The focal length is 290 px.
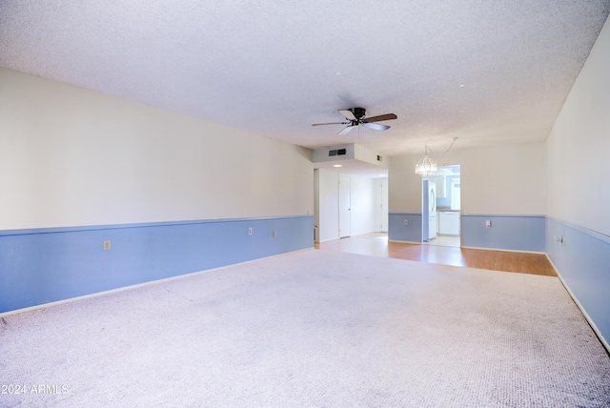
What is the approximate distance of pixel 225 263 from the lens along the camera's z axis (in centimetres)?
515

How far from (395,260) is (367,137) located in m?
2.54

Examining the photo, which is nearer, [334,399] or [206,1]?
[334,399]

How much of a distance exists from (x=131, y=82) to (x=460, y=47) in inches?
136

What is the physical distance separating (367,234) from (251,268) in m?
6.05

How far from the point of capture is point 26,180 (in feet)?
10.1

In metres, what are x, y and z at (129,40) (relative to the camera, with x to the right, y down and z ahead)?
(-1.49, -1.39, 2.45)

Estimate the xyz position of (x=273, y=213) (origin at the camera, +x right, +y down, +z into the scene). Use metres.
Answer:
(-0.69, 0.20, 6.22)

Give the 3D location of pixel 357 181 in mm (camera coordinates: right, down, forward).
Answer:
(1891, -801, 10297)

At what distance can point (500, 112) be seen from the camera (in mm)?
4270

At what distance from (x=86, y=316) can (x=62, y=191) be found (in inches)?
58.3

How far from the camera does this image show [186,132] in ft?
15.0

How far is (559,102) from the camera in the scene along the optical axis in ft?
12.7

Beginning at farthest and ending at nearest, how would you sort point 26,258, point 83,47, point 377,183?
1. point 377,183
2. point 26,258
3. point 83,47

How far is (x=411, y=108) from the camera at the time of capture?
4.13m

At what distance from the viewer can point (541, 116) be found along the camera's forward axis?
177 inches

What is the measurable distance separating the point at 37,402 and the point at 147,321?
3.73ft

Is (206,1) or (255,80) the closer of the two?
(206,1)

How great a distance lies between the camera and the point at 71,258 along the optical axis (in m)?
3.38

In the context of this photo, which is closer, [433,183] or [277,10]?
[277,10]

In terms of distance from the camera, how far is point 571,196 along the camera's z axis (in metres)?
3.49

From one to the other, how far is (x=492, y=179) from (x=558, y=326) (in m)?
5.09

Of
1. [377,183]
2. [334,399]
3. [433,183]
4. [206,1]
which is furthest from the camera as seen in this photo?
[377,183]
